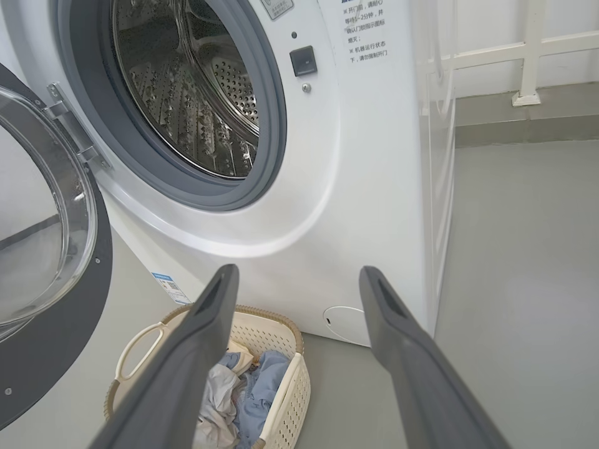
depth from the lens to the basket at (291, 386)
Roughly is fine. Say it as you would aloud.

thirty-six centimetres

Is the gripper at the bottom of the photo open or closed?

It is open.

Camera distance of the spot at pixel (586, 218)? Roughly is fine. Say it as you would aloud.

fifty-eight centimetres

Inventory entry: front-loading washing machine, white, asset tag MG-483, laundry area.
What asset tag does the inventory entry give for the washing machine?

The inventory entry gives the asset tag as MG-483.

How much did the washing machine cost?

The photo doesn't show what the washing machine cost, so I can't tell.

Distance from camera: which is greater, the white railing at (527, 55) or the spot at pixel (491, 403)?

the white railing at (527, 55)

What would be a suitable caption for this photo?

A robot gripper reaches toward a laundry basket beside a white front-loading washing machine.

